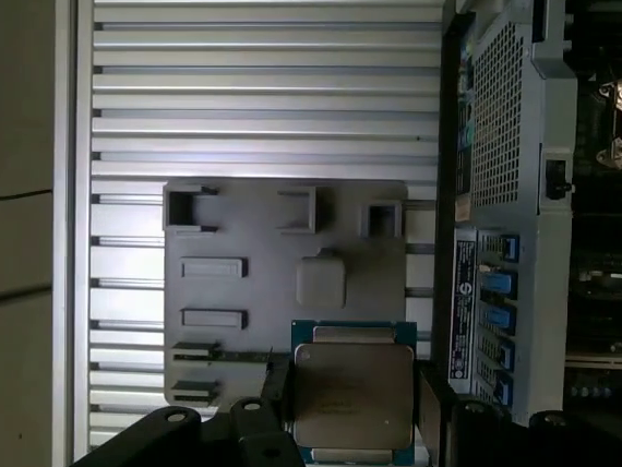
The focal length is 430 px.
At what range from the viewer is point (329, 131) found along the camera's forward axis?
1.280ft

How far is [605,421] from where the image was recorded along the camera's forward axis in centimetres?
33.5

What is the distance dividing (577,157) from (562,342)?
0.685ft

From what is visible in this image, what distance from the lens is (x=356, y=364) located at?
0.153 meters

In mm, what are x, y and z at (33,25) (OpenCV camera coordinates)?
(-816, -611, 1286)

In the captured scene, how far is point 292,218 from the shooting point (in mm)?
387

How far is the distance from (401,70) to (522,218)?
0.689 feet

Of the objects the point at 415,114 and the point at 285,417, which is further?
the point at 415,114

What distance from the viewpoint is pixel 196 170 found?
39.9cm

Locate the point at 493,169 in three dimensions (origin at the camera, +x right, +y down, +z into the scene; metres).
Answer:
(0.118, -0.041, 0.277)

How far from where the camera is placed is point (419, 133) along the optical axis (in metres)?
0.384

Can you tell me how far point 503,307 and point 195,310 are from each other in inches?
10.19

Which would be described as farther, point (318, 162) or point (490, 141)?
point (318, 162)

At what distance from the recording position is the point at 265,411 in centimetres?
11.1

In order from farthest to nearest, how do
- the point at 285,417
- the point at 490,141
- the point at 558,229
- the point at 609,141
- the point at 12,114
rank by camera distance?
the point at 12,114 > the point at 609,141 > the point at 490,141 > the point at 558,229 > the point at 285,417

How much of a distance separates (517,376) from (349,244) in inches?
7.39

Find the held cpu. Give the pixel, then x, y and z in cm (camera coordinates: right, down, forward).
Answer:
(287, 294), at (-2.1, 5.5, 38.8)

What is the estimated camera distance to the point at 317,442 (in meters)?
0.153
